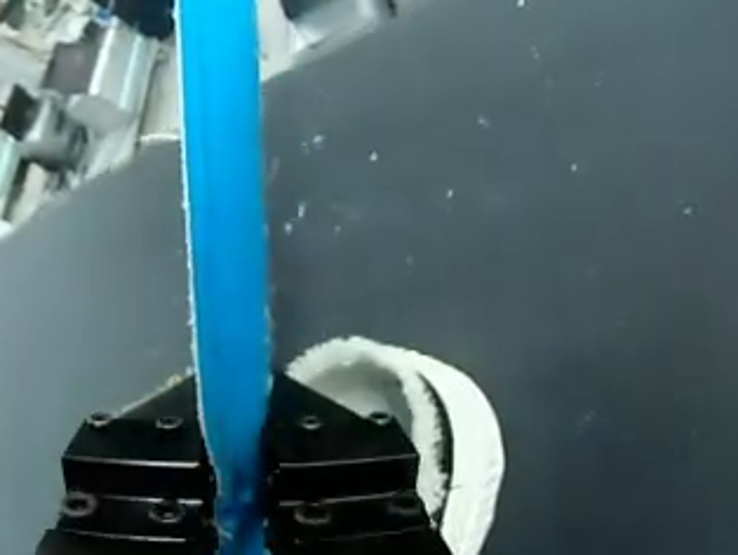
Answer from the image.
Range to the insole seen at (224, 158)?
approx. 6.4 centimeters
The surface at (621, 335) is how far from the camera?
approx. 15.4 centimeters
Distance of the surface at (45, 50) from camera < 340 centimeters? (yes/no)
yes
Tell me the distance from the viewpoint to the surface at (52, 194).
approx. 197.1 centimeters
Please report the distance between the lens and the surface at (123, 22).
approx. 170.5 centimeters
